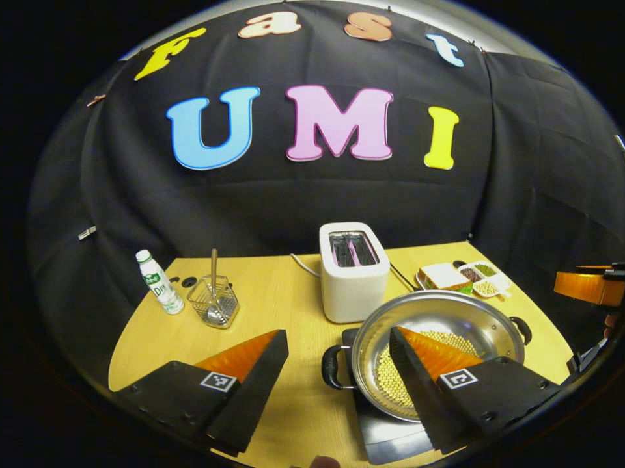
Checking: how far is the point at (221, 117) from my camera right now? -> about 53.0 cm
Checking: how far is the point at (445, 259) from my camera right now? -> about 56.7 cm
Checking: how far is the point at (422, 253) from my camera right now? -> about 60.8 cm
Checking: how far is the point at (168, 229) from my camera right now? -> about 67.8 cm
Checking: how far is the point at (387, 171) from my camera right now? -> about 67.5 cm
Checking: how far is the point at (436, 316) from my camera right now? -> about 28.5 cm
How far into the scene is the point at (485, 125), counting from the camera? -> about 57.6 cm
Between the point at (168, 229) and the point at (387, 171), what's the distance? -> about 86.1 cm
